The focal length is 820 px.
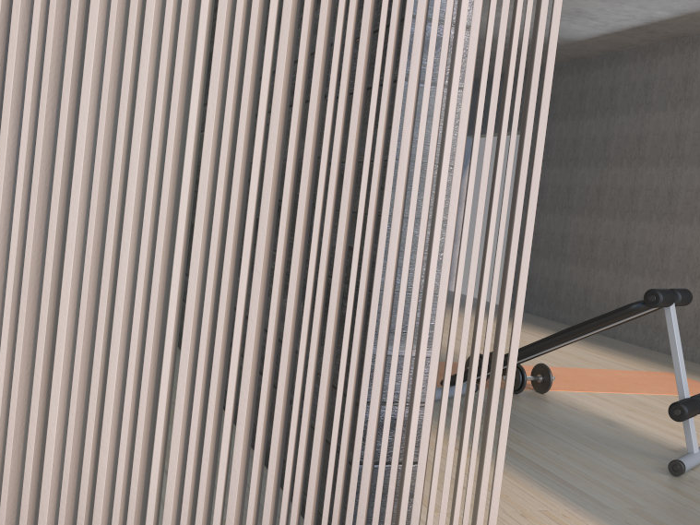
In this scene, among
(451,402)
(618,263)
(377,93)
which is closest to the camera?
(377,93)

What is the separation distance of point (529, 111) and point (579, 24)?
6.02 meters

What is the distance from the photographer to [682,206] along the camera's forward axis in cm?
702

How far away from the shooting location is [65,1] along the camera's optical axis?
1.33 meters

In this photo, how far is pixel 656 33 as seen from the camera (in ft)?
23.5

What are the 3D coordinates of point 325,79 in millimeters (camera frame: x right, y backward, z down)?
(-47, -1518, -341)

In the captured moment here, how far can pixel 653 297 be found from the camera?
137 inches

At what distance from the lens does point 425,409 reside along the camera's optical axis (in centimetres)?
162

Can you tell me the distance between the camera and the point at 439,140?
2.13 m

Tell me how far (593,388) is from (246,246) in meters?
4.07

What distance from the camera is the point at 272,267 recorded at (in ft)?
9.99

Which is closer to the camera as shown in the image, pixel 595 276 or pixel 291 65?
pixel 291 65

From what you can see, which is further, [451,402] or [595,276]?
[595,276]

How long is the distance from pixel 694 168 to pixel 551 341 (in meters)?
3.87

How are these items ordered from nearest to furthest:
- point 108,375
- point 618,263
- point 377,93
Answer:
point 108,375 → point 377,93 → point 618,263

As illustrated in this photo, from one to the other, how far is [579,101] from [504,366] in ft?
17.0

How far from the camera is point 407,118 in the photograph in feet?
5.06

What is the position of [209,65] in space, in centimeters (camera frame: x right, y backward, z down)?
(-81, -471, -114)

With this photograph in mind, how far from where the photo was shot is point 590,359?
20.6ft

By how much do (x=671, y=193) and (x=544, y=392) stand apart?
325cm

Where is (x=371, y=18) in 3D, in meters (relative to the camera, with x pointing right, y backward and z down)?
(0.04, -1.51, -0.45)

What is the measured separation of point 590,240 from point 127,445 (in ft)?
23.9

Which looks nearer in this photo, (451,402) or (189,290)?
(189,290)
